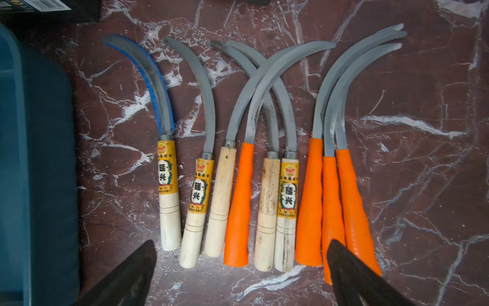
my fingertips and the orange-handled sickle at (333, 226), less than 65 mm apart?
No.
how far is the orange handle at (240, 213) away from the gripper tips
123 mm.
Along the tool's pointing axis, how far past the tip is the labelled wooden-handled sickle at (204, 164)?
122 mm.
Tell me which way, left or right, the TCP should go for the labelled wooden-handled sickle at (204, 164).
Left.
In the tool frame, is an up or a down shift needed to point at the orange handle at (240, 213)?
Down.
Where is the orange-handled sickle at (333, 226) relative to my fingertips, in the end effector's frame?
111 mm to the right / 82 mm down / 86 mm forward.
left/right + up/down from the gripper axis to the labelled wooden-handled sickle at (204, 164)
47 mm to the left / 22 mm down.
